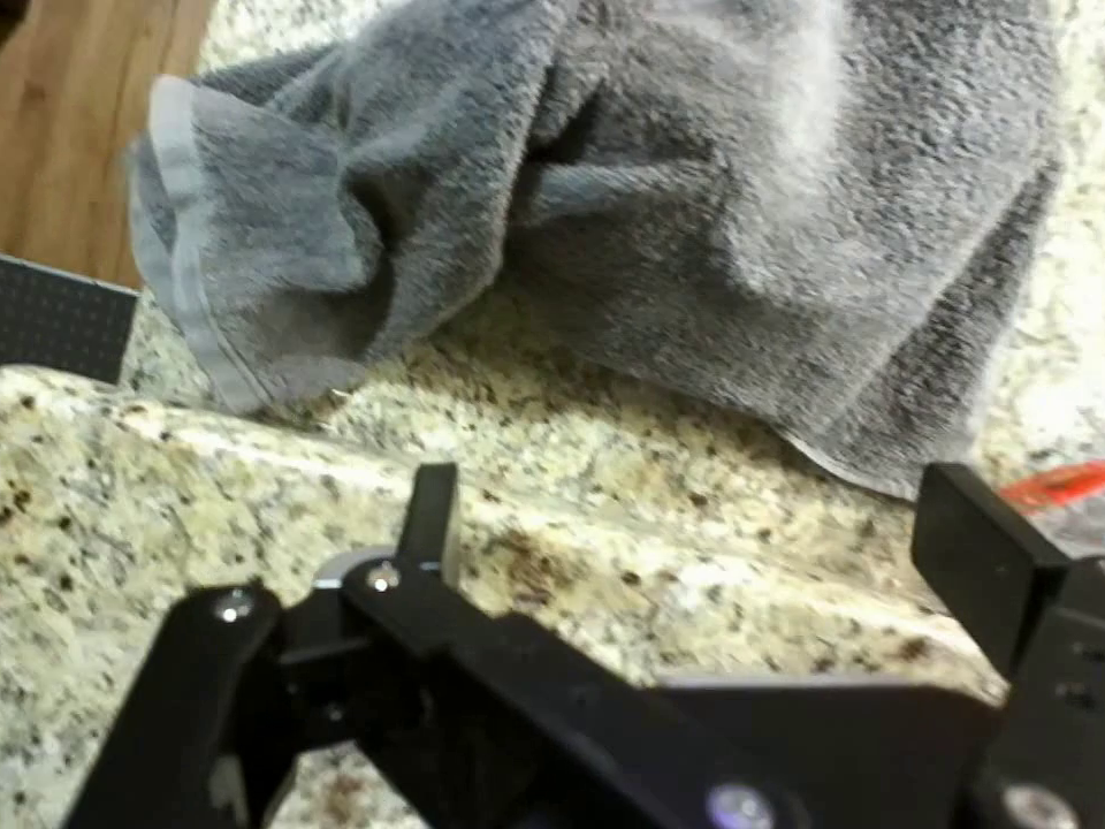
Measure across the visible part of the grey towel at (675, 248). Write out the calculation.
Actual span ≈ 45.2 cm
Edge pixels: (135, 248), (1034, 248)
Span in the image = 1034 - 135 = 899 px
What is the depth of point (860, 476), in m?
0.45
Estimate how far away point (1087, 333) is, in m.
0.45
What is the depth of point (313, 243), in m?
0.40
